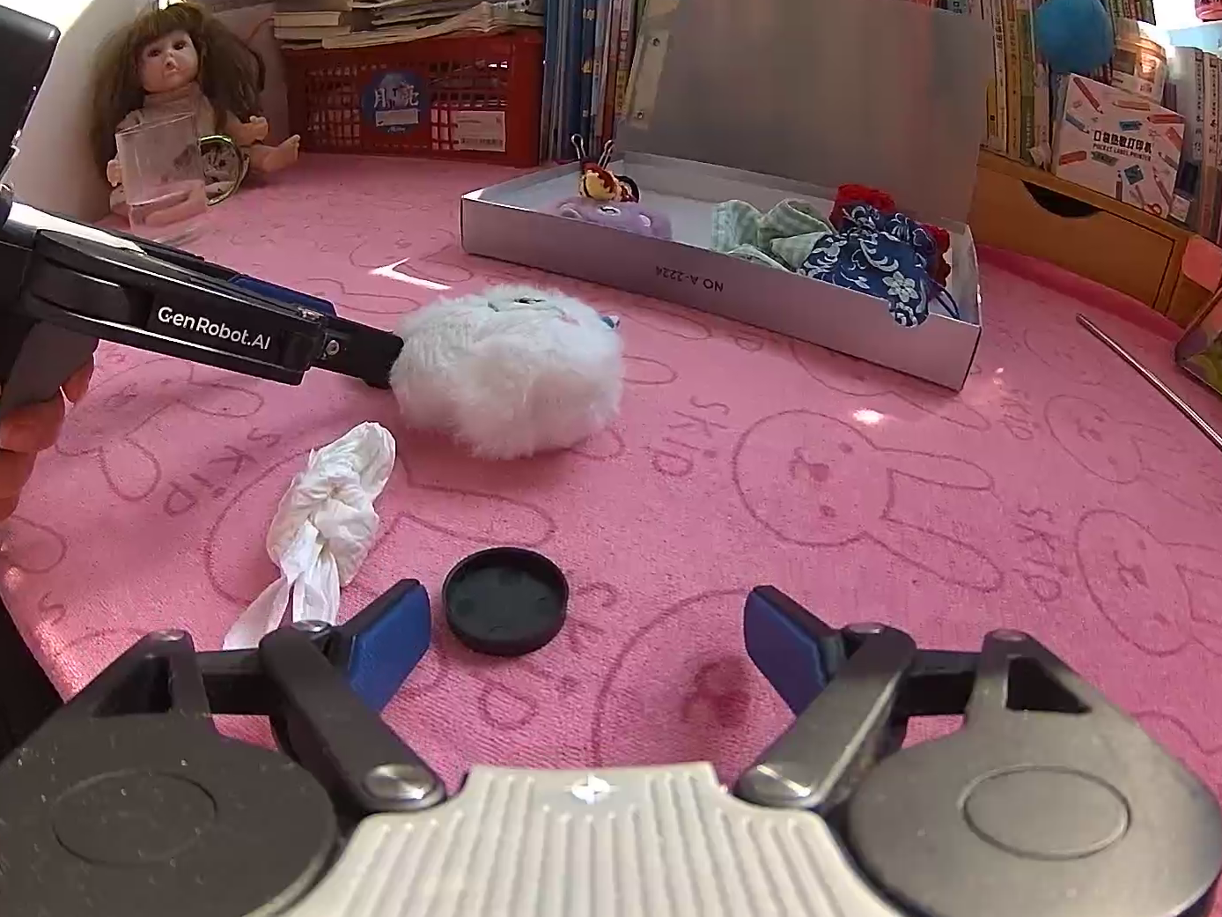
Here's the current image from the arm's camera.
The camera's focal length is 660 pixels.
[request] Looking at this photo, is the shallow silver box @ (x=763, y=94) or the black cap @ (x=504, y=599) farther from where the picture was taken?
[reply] The shallow silver box
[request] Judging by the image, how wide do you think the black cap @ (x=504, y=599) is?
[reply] 3.3 cm
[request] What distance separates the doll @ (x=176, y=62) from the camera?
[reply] 47.7 cm
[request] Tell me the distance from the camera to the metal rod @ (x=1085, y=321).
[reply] 37.7 cm
